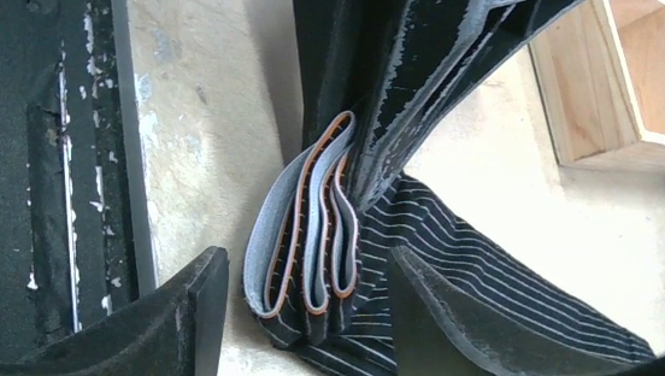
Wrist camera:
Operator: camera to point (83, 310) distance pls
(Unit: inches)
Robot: 5.6
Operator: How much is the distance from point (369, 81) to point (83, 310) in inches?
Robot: 4.3
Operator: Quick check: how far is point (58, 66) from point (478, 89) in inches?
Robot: 8.6
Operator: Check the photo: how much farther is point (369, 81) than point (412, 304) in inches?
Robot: 2.4
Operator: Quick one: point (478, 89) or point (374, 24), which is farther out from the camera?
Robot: point (478, 89)
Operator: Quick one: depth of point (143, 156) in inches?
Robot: 6.6
